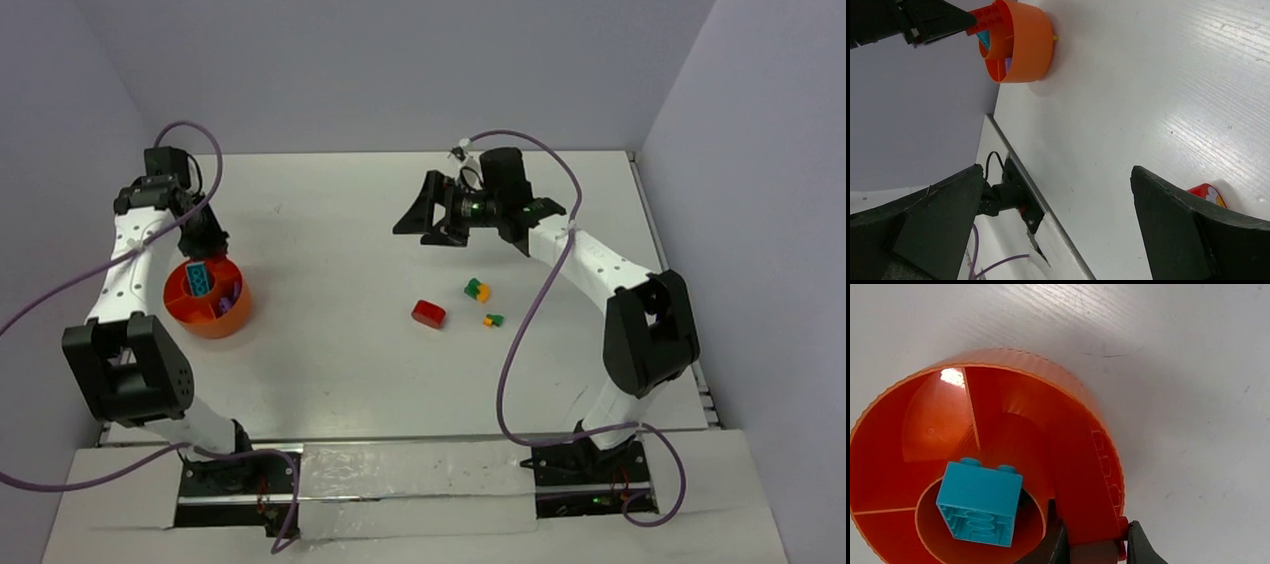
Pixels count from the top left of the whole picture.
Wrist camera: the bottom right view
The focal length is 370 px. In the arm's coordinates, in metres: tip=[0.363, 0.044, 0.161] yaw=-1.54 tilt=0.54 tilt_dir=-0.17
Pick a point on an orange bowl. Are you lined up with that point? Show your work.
Orange bowl: pixel (1089, 439)
Where the gripper would land: (1100, 525)
Error right in the picture ≈ -0.002 m
Error up in the picture ≈ 0.028 m
Picture right, in the arm's axes = (cos(yaw), sin(yaw)) = (cos(-1.54), sin(-1.54)) = (0.031, -1.000)
Picture up, in the arm's axes = (-sin(yaw), cos(yaw)) = (1.000, 0.031)
Move = error right * picture right + error up * picture up = -0.002 * (0.031, -1.000) + 0.028 * (1.000, 0.031) = (0.028, 0.003) m
Target = tip + move = (0.363, 0.044) + (0.028, 0.003) = (0.391, 0.047) m
Length of the move = sqrt(0.028^2 + 0.003^2) = 0.028 m
Lined up (within 0.02 m)? 0.028 >= 0.02, so no
